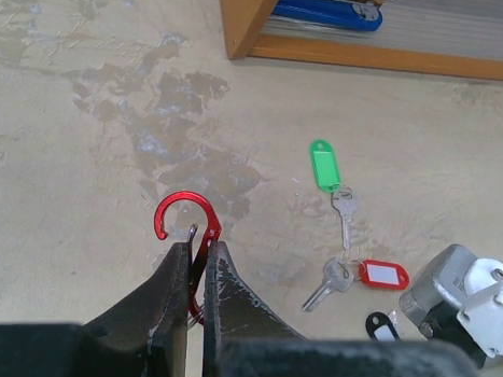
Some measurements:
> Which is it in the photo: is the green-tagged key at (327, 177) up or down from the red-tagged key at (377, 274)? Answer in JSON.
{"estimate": "up"}
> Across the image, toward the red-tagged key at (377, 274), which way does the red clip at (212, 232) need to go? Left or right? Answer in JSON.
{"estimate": "right"}
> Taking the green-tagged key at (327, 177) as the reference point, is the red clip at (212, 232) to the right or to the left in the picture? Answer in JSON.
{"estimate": "left"}
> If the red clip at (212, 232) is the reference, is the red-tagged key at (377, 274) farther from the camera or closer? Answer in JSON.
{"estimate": "farther"}
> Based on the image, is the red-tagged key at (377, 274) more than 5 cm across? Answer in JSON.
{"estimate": false}
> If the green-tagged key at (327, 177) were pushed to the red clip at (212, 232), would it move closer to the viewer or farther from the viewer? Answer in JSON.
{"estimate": "closer"}
